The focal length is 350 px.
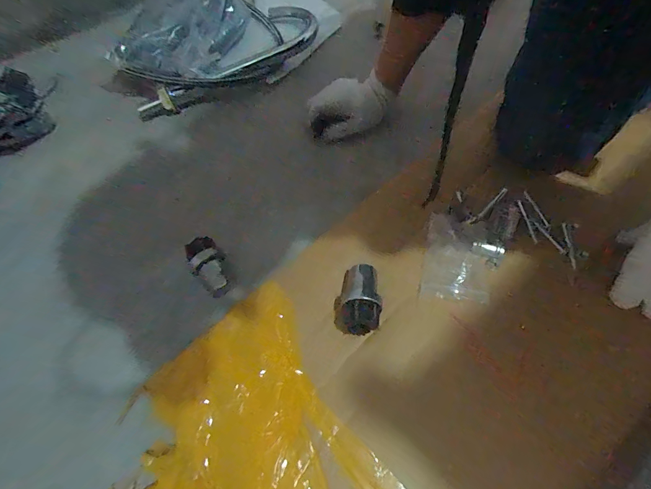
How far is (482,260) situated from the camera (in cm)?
37.8

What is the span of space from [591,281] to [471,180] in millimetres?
180

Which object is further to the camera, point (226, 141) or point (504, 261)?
point (226, 141)

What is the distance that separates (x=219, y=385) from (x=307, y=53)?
0.536 metres

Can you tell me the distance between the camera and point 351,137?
49.0cm

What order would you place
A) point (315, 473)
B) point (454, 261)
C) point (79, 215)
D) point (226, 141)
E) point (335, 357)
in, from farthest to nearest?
point (226, 141) > point (79, 215) > point (454, 261) > point (335, 357) > point (315, 473)

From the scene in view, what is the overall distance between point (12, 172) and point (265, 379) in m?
0.457

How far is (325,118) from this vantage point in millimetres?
493

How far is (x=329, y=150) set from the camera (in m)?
0.495

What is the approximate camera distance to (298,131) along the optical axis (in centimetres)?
58.9

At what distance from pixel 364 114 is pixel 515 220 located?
0.241 metres

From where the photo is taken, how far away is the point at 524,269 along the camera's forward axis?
382mm

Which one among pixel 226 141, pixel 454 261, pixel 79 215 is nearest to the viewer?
pixel 454 261

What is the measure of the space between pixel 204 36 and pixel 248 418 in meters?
0.550

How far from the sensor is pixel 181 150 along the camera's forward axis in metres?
0.554

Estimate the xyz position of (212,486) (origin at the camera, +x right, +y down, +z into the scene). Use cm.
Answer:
(-9.5, 20.4, 29.1)

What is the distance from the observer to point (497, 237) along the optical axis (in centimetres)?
38.6

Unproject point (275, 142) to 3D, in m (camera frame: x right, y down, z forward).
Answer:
(-0.084, -0.171, 0.580)

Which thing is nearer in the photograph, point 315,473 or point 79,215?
point 315,473

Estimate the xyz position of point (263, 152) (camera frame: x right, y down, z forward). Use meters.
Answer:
(-0.102, -0.151, 0.571)

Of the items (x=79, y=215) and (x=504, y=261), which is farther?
(x=79, y=215)

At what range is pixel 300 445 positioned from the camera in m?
0.304

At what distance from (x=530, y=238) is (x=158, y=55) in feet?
1.863
